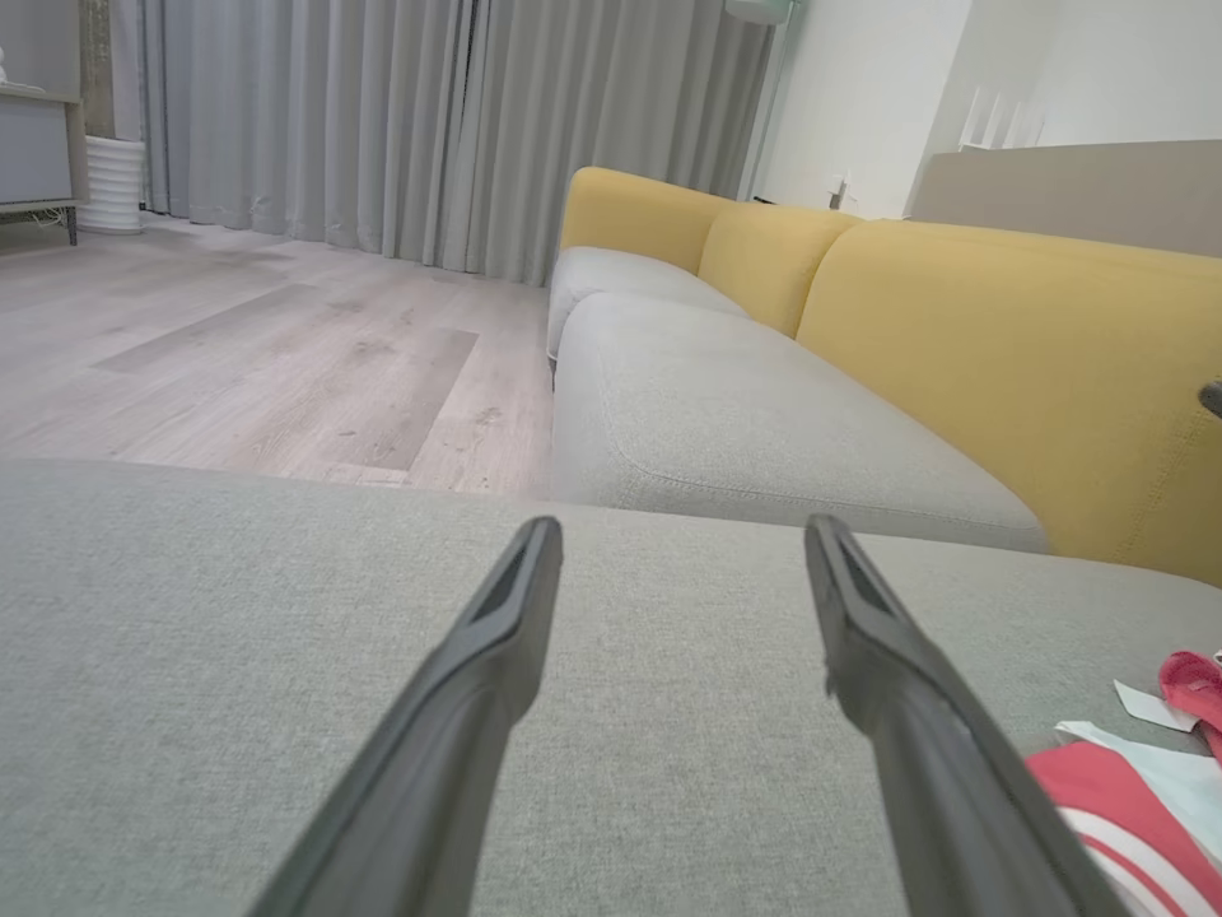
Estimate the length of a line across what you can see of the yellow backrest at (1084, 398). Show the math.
Actual span ≈ 41.3 cm
Edges: (1050, 539), (1122, 246)
Span in the image = √((1122 - 1050)² + (539 - 246)²) = 302 px
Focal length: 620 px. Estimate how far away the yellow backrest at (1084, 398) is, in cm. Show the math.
Depth = focal length · actual span / span in the image = 620 · 41.3 / 302 = 84.8 cm
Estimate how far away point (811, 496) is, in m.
0.670
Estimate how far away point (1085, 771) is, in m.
0.227
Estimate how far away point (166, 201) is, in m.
2.935
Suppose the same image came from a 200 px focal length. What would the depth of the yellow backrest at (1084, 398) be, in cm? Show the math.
Depth = focal length · actual span / span in the image = 200 · 41.3 / 302 = 27.4 cm
